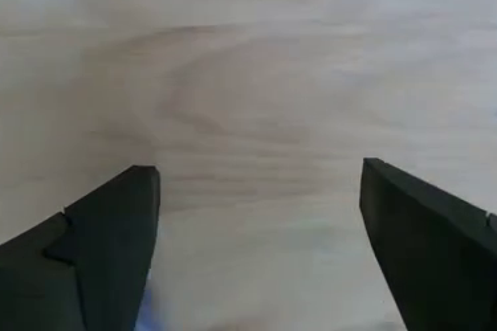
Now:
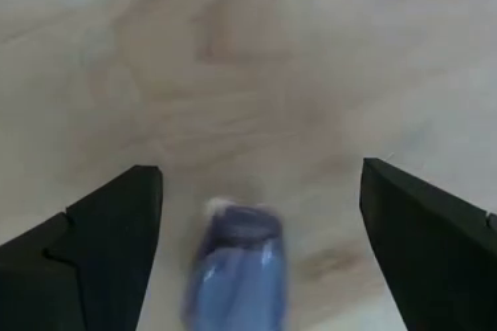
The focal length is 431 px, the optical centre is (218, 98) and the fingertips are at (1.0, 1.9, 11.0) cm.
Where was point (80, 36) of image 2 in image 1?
[54, 55]
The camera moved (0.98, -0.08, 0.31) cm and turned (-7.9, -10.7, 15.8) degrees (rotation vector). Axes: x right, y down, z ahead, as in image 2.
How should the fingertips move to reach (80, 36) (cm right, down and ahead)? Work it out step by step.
Same point in image 1: (54, 55)
Lens distortion: small
With the camera's turn undone = (54, 55) rotated by (7.9, 10.7, -15.8) degrees = (125, 33)
Parallax in x = 125 - 80 = 45 px
Pixels from centre = 125 - 218 = -93 px
Depth = (focal length × move right - pixels from centre × move ahead) / parallax = (431 × 0.98 - (-93) × 0.31) / 45 = (422.38 - (-28.83)) / 45 = 451.21 / 45 = 10.0 cm
Right of the camera = (x - centre x) × depth / focal length = (80 - 218) × 10.0 / 431 = -3.2 cm
Down from the camera = (y - centre y) × depth / focal length = (36 - 98) × 10.0 / 431 = -1.4 cm
Offset = (right, down, depth) - fingertips = (-3.2, -1.4, 10.0) - (1.0, 1.9, 11.0) = (-4.2, -3.3, -1.0) cm
Would the fingertips close on that exact spot? no
